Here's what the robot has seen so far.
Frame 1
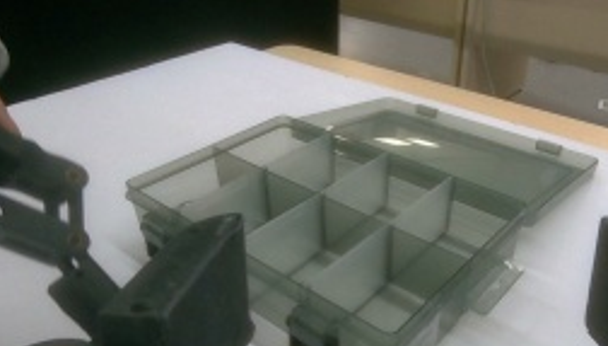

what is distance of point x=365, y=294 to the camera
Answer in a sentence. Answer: Seen from the camera, point x=365, y=294 lies at a depth of 0.27 m.
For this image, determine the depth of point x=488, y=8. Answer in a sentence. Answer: The estimated depth of point x=488, y=8 from the camera is 1.69 m.
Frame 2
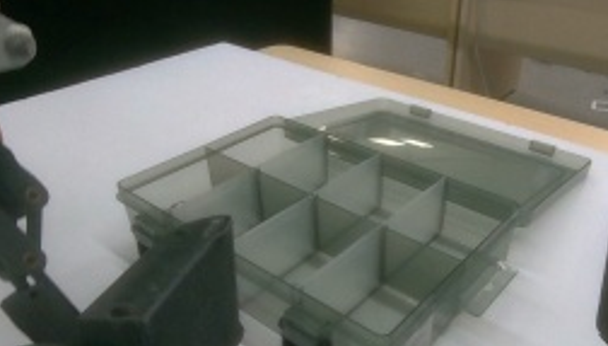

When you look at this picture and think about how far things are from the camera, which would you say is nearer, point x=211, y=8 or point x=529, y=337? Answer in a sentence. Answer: Of the two, point x=211, y=8 and point x=529, y=337, the one nearest the camera is point x=529, y=337.
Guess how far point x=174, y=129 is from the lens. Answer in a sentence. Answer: By my estimate, point x=174, y=129 is 0.48 m from the camera.
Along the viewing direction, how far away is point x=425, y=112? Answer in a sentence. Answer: Looking through the camera, point x=425, y=112 is about 0.47 m away.
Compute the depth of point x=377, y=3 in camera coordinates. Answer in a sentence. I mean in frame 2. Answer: In camera coordinates, point x=377, y=3 has a depth of 1.94 m.
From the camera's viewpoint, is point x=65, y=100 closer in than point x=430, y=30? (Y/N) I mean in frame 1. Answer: Y.
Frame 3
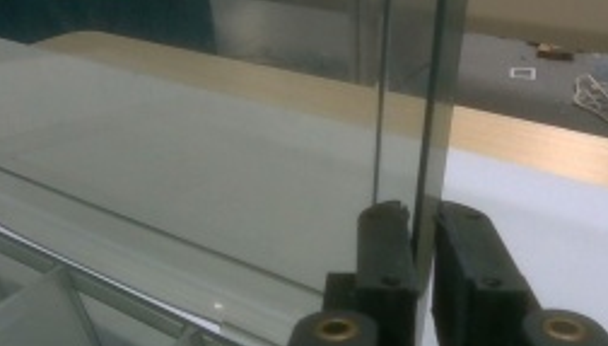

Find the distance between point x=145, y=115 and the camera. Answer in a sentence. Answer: Along the camera's viewing axis, point x=145, y=115 is 0.18 m out.
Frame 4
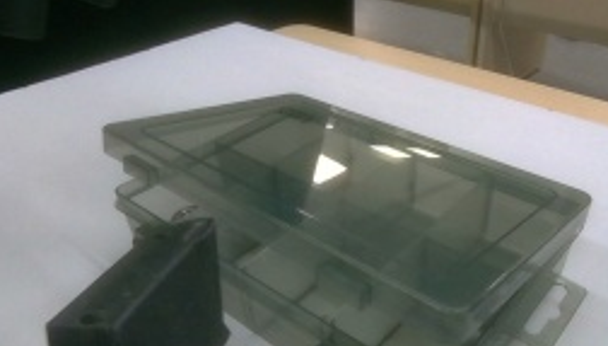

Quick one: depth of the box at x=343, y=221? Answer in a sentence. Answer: By my estimate, the box at x=343, y=221 is 0.26 m from the camera.
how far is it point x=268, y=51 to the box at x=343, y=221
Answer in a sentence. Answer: A straight line from point x=268, y=51 to the box at x=343, y=221 would be 0.34 m long.
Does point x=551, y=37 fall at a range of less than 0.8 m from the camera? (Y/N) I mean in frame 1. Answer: N.
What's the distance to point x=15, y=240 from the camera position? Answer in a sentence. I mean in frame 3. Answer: By my estimate, point x=15, y=240 is 0.17 m from the camera.
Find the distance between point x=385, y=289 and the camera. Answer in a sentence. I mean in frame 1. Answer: The distance from the camera to point x=385, y=289 comes out to 0.28 m.
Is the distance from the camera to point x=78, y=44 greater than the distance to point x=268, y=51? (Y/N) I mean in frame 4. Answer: Y.
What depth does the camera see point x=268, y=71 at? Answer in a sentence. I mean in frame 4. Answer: Measured from the camera, point x=268, y=71 is 0.51 m away.
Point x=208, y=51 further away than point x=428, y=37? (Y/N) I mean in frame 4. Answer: N.
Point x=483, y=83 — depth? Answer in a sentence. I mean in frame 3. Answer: The depth of point x=483, y=83 is 2.00 m.
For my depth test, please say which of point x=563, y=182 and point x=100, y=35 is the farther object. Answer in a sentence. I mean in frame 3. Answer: Of the pair point x=563, y=182 and point x=100, y=35, the one farther out is point x=563, y=182.
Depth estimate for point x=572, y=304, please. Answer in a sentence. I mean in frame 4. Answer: The photo places point x=572, y=304 at a depth of 0.19 m.
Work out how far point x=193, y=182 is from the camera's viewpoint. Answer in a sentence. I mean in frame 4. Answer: The photo places point x=193, y=182 at a depth of 0.22 m.
